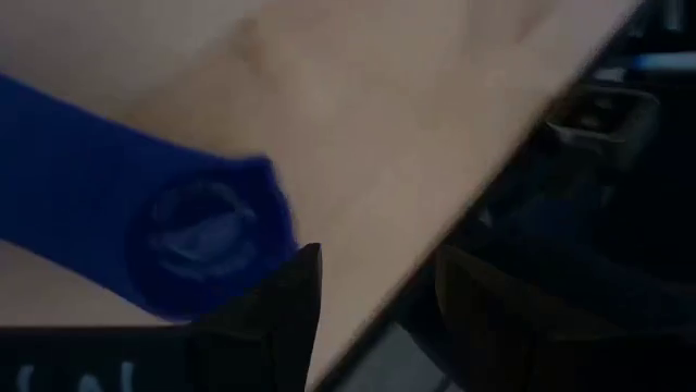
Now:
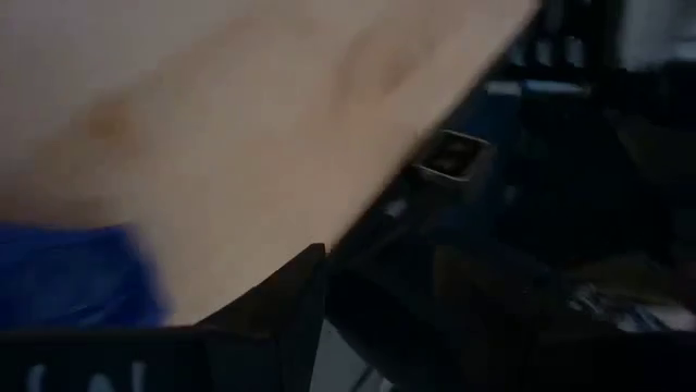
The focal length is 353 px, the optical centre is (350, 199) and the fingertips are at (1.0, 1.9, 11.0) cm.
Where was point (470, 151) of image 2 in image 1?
[620, 110]
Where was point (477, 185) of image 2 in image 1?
[634, 146]
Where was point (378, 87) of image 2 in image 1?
[507, 38]
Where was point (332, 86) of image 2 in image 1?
[461, 31]
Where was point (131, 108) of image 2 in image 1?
[267, 33]
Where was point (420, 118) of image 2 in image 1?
[550, 77]
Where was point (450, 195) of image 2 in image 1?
[598, 160]
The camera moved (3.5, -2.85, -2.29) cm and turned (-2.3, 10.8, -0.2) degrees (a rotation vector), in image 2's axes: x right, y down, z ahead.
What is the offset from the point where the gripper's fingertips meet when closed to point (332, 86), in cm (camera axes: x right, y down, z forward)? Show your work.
Same point in image 1: (461, 31)
Lens distortion: small
With the camera's turn undone = (461, 31) rotated by (2.3, -10.8, 0.2) degrees = (393, 21)
Parallax in y = 21 - 86 = -65 px
Pixels from centre = 21 - 199 = -178 px
Depth = (focal length × move down - pixels from centre × move ahead) / parallax = (353 × (-2.85) - (-178) × (-2.29)) / (-65) = (-1006.05 - 407.62) / (-65) = -1413.67 / (-65) = 21.7 cm
Right of the camera = (x - centre x) × depth / focal length = (332 - 350) × 21.7 / 353 = -1.1 cm
Down from the camera = (y - centre y) × depth / focal length = (86 - 199) × 21.7 / 353 = -6.9 cm
From the fingertips = (right, down, depth) - fingertips = (-1.1, -6.9, 21.7) - (1.0, 1.9, 11.0) = (-2.1, -8.8, 10.7) cm
If I closed now, would that point be between the fingertips? no
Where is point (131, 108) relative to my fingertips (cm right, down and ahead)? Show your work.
Same point in image 1: (267, 33)
Lens distortion: small
With the camera's turn undone = (267, 33) rotated by (2.3, -10.8, 0.2) degrees = (191, 3)
Parallax in y = 3 - 108 = -105 px
Pixels from centre = 3 - 199 = -196 px
Depth = (focal length × move down - pixels from centre × move ahead) / parallax = (353 × (-2.85) - (-196) × (-2.29)) / (-105) = (-1006.05 - 448.84) / (-105) = -1454.89 / (-105) = 13.9 cm
Right of the camera = (x - centre x) × depth / focal length = (131 - 350) × 13.9 / 353 = -8.6 cm
Down from the camera = (y - centre y) × depth / focal length = (108 - 199) × 13.9 / 353 = -3.6 cm
From the fingertips = (right, down, depth) - fingertips = (-8.6, -3.6, 13.9) - (1.0, 1.9, 11.0) = (-9.6, -5.5, 2.9) cm
If I closed now, would that point be between the fingertips? no
